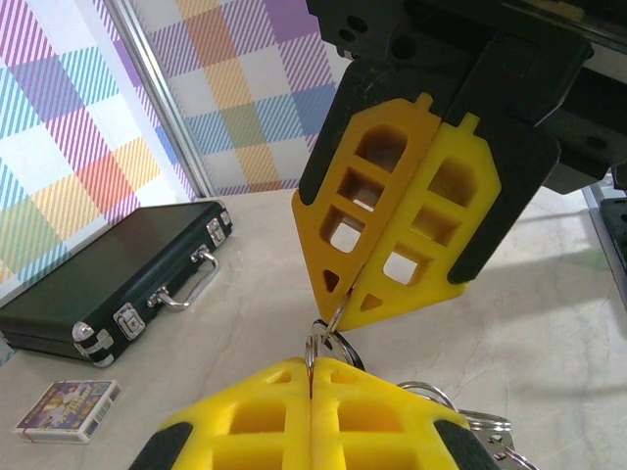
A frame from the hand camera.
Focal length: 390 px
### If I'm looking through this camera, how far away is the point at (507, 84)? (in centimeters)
8.2

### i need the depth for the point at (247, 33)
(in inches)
27.6

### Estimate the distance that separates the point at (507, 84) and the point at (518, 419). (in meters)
0.267

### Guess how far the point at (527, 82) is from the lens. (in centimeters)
8.1

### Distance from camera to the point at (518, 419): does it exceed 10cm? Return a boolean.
True

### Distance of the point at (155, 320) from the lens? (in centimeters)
50.1

